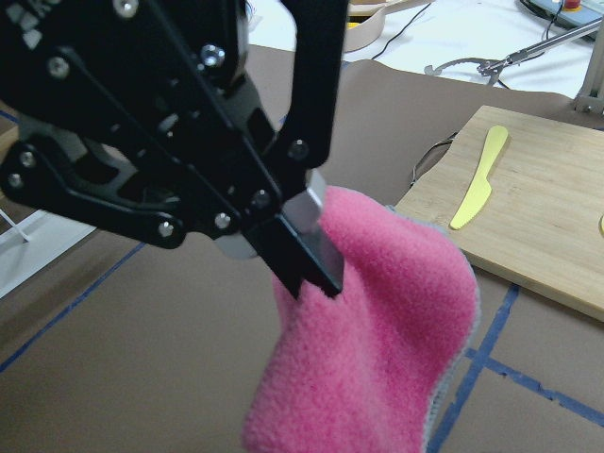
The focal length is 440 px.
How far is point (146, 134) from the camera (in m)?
0.121
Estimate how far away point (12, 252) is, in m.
0.588
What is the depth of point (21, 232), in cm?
60.0
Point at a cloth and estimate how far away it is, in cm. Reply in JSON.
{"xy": [357, 373], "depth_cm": 16.7}
